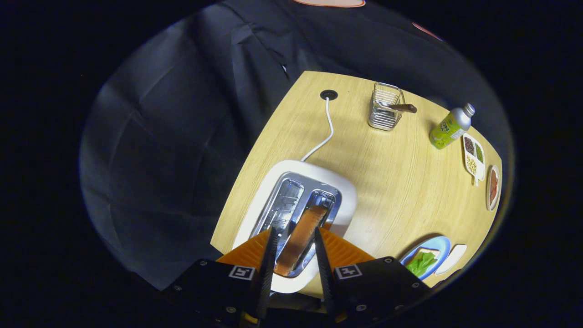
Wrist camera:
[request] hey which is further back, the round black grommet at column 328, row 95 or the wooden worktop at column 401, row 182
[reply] The more distant is the round black grommet.
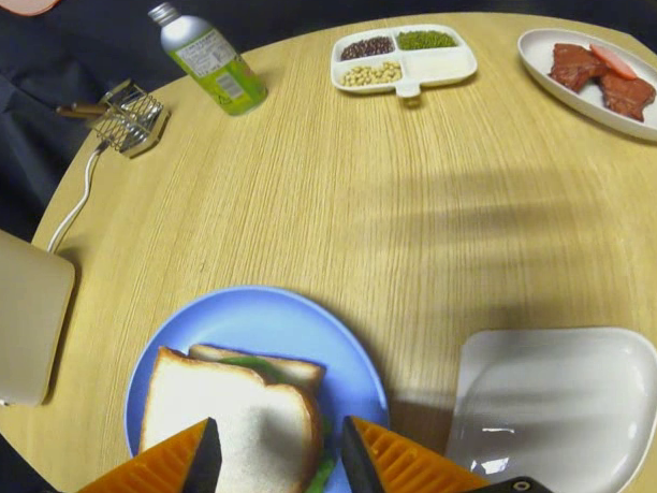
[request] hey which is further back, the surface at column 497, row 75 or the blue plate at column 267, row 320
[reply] The more distant is the surface at column 497, row 75.
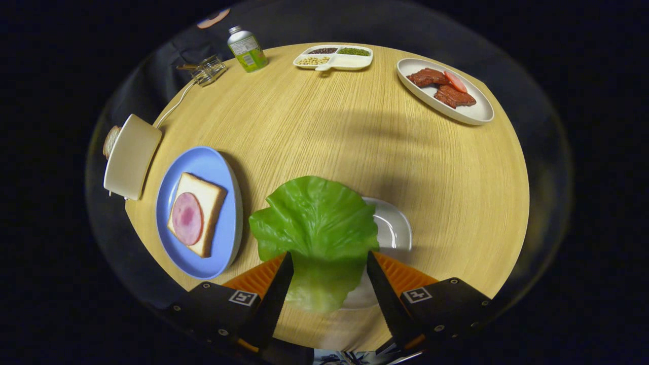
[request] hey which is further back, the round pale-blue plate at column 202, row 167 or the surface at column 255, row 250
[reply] The more distant is the round pale-blue plate at column 202, row 167.
